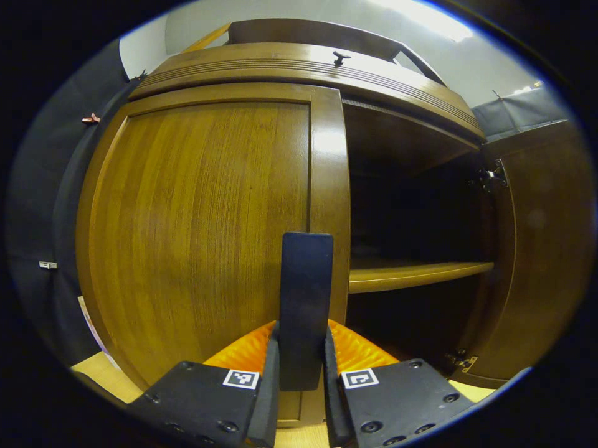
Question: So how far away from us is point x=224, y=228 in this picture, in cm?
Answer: Approximately 14.0 centimetres.

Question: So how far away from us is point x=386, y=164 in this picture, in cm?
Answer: Approximately 37.4 centimetres.

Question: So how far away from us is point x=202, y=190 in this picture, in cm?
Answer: Approximately 14.0 centimetres.

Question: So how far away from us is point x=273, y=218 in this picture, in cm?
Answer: Approximately 14.5 centimetres.

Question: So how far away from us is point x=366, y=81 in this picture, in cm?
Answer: Approximately 17.1 centimetres.

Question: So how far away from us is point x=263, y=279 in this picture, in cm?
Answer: Approximately 13.9 centimetres.

